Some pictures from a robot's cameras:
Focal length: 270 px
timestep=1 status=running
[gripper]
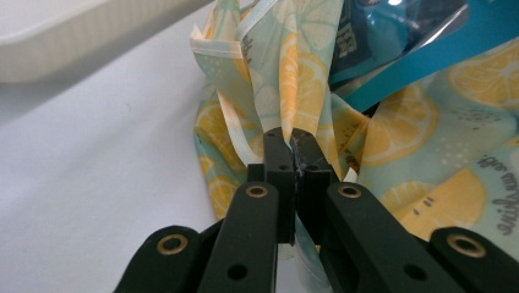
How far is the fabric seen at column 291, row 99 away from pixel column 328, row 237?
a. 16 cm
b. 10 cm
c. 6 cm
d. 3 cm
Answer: c
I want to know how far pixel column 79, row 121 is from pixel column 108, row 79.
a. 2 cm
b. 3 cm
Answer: b
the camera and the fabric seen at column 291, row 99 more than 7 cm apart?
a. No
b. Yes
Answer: b
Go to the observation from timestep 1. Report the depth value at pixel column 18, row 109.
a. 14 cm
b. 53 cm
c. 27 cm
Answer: a
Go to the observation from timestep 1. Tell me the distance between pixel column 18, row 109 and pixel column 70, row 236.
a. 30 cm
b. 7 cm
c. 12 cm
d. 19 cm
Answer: b
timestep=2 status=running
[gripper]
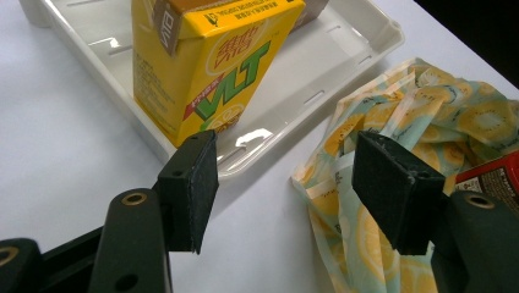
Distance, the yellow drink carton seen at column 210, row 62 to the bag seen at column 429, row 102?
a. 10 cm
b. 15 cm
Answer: b
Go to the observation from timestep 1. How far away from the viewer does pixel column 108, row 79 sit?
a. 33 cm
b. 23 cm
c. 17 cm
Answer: c
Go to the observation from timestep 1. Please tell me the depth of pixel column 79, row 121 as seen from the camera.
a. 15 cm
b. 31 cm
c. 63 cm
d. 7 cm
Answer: a
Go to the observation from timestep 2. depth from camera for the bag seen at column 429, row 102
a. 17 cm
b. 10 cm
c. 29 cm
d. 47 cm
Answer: a
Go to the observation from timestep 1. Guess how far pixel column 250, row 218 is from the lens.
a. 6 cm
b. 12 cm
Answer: a
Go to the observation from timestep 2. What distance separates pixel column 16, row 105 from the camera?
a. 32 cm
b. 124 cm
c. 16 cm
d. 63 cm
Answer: c
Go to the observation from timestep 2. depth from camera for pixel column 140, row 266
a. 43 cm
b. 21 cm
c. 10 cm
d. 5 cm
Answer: d
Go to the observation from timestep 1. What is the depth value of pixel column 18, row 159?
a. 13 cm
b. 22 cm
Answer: a
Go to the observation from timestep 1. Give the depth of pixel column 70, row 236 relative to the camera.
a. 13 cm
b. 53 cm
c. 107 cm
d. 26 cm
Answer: a
